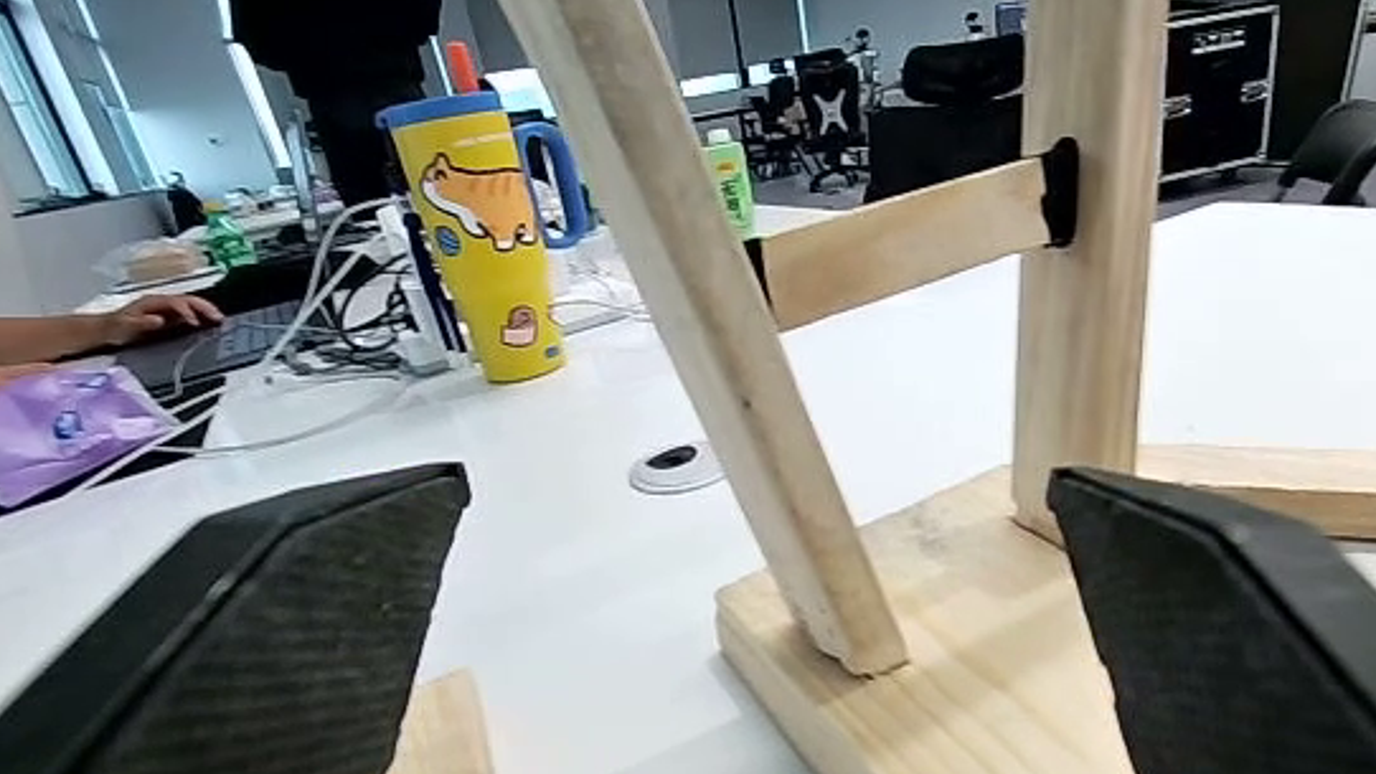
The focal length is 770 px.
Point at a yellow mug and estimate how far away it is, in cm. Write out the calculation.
Location: (458, 140)
Endpoints: (459, 97), (562, 361)
Span in the image = √((562 − 459)² + (361 − 97)²) = 283 px
Physical span ≈ 20.6 cm
Depth = focal length × physical span / span in the image = 770 × 20.6 / 283 = 56.0 cm
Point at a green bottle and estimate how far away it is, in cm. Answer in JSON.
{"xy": [219, 247], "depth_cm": 125.8}
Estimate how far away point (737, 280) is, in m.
0.169
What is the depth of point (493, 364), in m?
0.619
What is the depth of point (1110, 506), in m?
0.082
